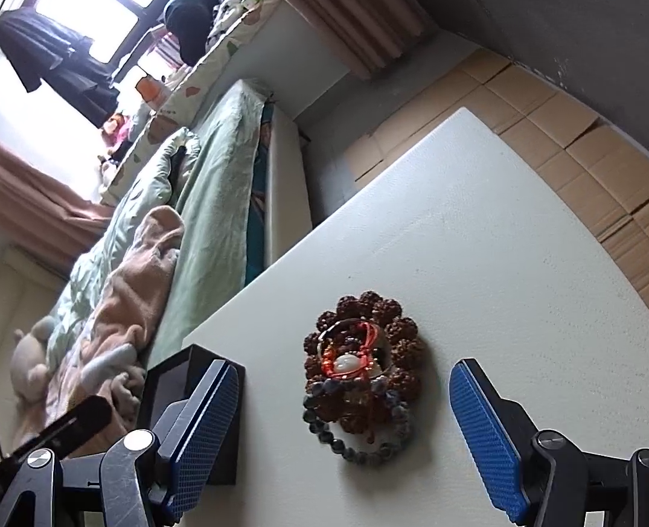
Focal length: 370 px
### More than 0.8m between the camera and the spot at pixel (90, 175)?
Yes

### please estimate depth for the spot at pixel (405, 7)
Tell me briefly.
The spot at pixel (405, 7) is at a depth of 1.28m.

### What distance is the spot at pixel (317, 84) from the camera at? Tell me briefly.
From the viewpoint of this photo, the spot at pixel (317, 84) is 1.62m away.

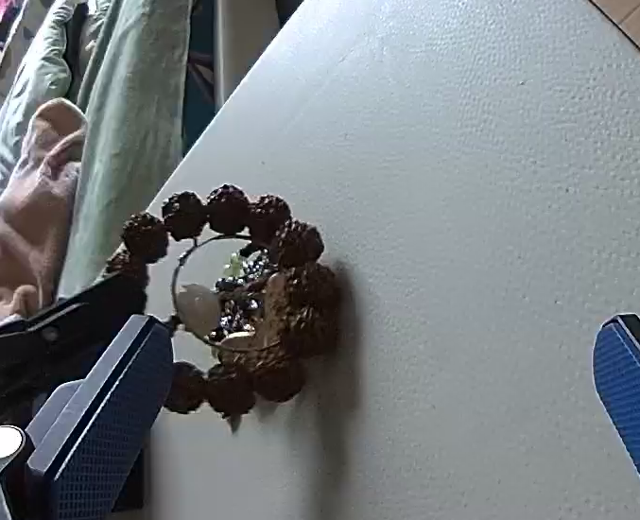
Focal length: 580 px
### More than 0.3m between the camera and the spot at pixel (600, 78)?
No

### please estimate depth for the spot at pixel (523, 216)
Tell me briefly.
The spot at pixel (523, 216) is at a depth of 0.14m.

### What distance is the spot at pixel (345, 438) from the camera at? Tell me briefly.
From the viewpoint of this photo, the spot at pixel (345, 438) is 0.18m away.

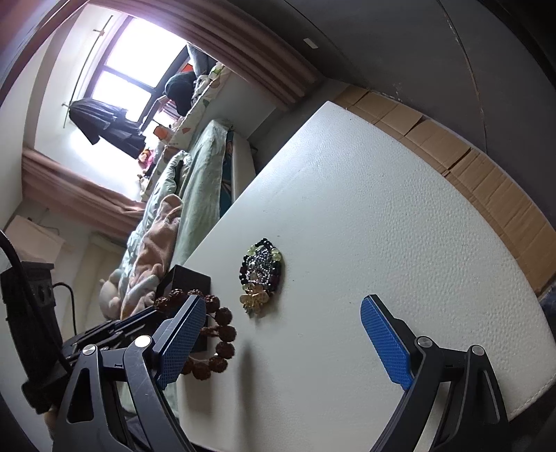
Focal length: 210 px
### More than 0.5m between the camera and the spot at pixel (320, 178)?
No

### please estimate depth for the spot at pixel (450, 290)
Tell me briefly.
The spot at pixel (450, 290) is at a depth of 0.08m.

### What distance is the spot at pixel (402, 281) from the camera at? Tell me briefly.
From the viewpoint of this photo, the spot at pixel (402, 281) is 0.11m away.

